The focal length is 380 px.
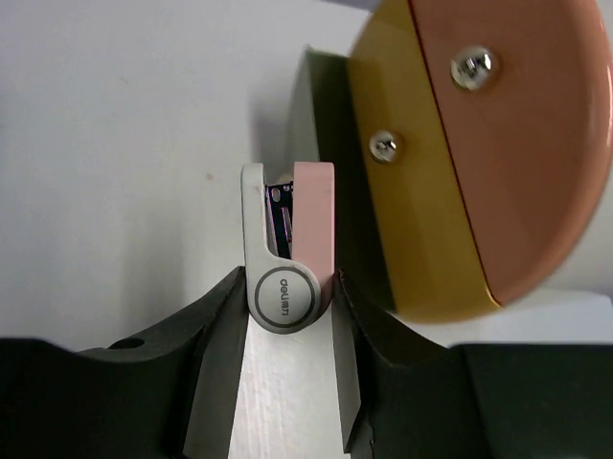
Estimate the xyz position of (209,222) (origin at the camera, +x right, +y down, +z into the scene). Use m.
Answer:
(-0.086, -0.011, 0.332)

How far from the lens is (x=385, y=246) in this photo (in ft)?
0.857

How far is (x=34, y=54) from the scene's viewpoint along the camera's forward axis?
32.7 cm

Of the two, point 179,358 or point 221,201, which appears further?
point 221,201

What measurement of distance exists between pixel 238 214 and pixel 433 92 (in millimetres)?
195

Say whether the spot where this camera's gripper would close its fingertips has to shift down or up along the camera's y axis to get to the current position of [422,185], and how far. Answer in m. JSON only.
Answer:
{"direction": "up", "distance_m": 0.047}

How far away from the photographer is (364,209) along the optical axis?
0.890 ft

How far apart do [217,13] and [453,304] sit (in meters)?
0.388

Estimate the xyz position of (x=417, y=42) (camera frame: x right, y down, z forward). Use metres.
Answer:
(0.068, -0.118, 0.228)

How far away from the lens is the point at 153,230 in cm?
31.3

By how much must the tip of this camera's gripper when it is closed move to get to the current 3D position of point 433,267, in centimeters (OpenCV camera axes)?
(8.1, 0.2, 7.2)

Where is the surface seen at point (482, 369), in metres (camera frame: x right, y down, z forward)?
(0.015, 0.012, 0.032)

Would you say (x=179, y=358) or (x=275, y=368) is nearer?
(x=179, y=358)

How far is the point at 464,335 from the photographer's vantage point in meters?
0.383

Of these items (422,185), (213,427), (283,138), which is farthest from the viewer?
(283,138)

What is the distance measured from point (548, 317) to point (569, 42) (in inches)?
14.69

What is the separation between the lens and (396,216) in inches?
9.84

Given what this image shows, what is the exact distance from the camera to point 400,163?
243mm

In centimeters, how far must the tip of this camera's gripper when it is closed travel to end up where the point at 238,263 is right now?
18.7

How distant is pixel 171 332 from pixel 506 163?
163mm

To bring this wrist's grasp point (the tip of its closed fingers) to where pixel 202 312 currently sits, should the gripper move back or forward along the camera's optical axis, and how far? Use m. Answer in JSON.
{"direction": "back", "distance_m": 0.053}

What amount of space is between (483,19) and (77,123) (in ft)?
1.039

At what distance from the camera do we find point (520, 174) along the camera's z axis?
16.8 cm

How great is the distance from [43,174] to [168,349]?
0.995 feet

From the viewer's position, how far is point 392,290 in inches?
10.13

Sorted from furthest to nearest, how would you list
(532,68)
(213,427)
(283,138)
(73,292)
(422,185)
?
(283,138) > (73,292) > (422,185) > (532,68) > (213,427)

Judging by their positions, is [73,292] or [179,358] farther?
[73,292]
